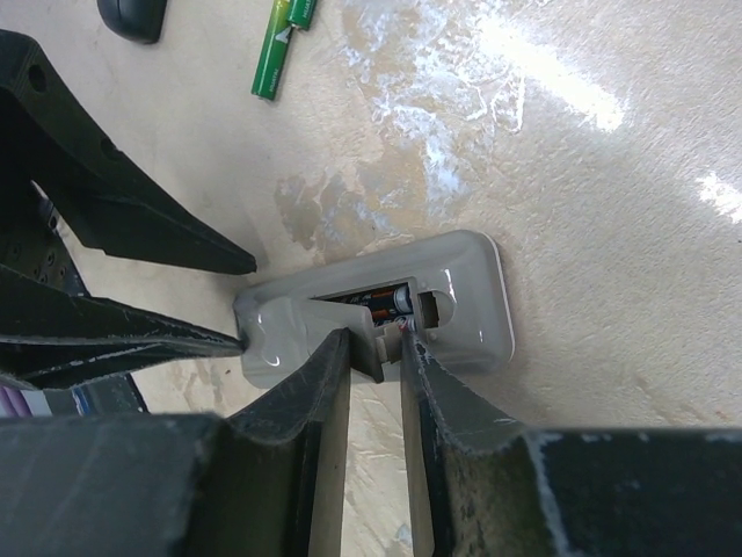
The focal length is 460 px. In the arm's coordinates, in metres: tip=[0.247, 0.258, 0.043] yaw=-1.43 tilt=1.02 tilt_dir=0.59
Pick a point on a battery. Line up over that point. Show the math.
Battery: pixel (274, 51)
Where the gripper would land: (375, 340)
Gap right in the picture ~ -0.073 m
Gap up in the picture ~ 0.126 m
Picture right, in the arm's axes = (cos(yaw), sin(yaw)) = (cos(-1.43), sin(-1.43)) = (0.140, -0.990)
Picture up, in the arm's axes = (-sin(yaw), cos(yaw)) = (0.990, 0.140)
Move = gap right * picture right + gap up * picture up = -0.073 * (0.140, -0.990) + 0.126 * (0.990, 0.140) = (0.115, 0.090) m
Goal = tip + move = (0.247, 0.258) + (0.115, 0.090) = (0.362, 0.348) m
Distance to move = sqrt(0.115**2 + 0.090**2) = 0.146 m
Lined up to begin with (within 0.02 m)? 0.146 >= 0.02, so no
